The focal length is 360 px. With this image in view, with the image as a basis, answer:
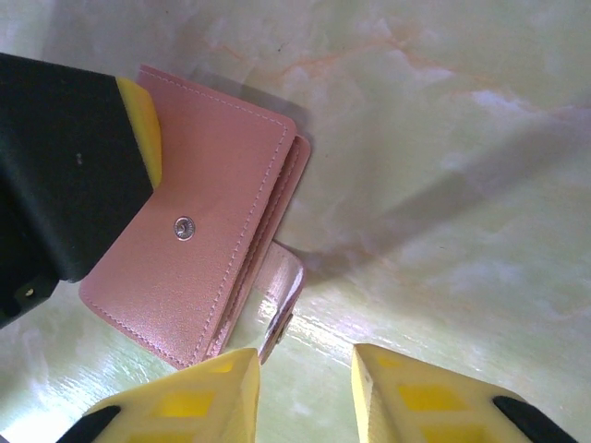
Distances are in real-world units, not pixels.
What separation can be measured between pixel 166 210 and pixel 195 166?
0.023 meters

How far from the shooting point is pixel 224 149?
0.454 feet

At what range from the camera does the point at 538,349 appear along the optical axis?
11.3 centimetres

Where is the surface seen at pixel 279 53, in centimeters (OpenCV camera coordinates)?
(-0.7, -6.3, 13.4)

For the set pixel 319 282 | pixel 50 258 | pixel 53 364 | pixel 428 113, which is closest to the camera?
pixel 50 258

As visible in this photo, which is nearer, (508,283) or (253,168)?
(508,283)

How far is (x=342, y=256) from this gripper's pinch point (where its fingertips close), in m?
0.049

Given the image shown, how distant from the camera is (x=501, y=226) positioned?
0.371ft

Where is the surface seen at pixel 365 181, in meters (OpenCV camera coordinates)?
(0.024, -0.014, 0.127)

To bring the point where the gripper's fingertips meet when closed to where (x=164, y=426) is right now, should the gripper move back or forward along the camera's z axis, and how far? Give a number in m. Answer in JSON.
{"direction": "back", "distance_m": 0.034}

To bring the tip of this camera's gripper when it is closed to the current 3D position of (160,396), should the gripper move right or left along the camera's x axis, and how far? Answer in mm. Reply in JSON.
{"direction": "left", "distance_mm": 28}

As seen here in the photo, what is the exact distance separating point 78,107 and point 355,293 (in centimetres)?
10.4

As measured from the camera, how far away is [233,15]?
13.9cm

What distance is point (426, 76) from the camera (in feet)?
0.383

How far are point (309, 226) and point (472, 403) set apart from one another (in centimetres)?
8.5

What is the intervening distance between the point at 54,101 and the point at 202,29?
0.079 meters

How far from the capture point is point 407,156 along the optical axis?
0.121m

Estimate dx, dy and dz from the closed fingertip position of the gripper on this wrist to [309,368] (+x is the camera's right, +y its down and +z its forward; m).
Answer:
(0.003, 0.022, 0.050)

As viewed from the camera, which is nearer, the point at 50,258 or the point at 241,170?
the point at 50,258

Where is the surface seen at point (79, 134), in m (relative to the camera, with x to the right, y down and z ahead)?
(-0.057, -0.023, 0.093)

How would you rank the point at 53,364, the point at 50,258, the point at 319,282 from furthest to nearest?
the point at 53,364 > the point at 319,282 > the point at 50,258

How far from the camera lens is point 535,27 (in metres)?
0.105

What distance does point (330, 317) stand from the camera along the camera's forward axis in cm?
13.8

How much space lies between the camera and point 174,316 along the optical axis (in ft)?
0.500

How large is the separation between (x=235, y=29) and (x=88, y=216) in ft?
0.299

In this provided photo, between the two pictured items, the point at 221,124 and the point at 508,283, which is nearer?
the point at 508,283

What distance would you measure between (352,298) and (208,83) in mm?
103
